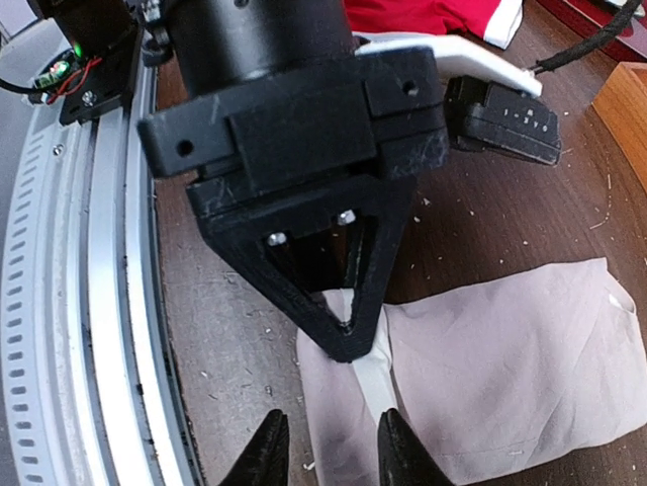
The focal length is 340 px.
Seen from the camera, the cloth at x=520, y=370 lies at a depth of 14 centimetres.
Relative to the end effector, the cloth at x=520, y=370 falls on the right.
